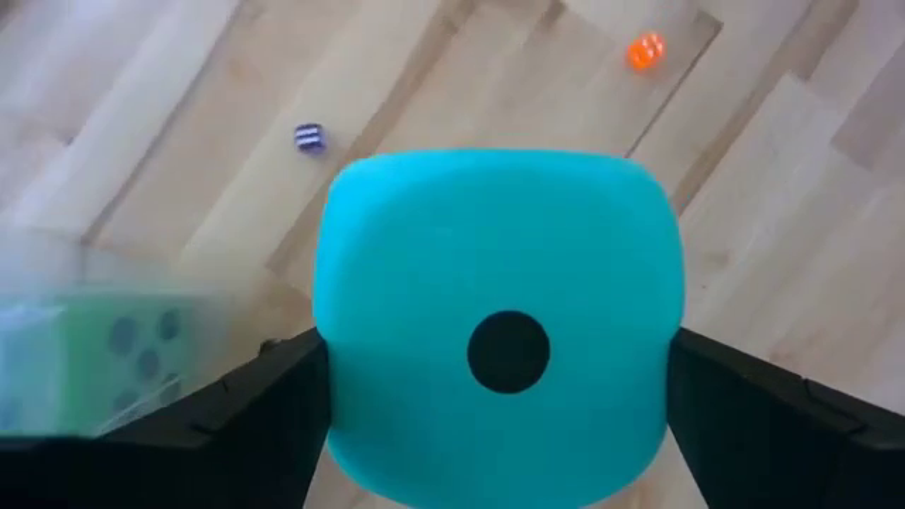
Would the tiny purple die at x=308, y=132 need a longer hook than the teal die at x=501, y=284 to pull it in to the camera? yes
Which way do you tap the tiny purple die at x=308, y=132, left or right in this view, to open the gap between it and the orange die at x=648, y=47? left
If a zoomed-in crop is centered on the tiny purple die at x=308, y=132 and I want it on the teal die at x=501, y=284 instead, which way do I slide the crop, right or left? right
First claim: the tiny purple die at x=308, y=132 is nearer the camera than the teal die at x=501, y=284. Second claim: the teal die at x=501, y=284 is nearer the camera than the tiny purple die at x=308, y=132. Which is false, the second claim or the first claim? the first claim
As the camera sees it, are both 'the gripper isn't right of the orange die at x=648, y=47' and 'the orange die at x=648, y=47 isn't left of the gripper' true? yes
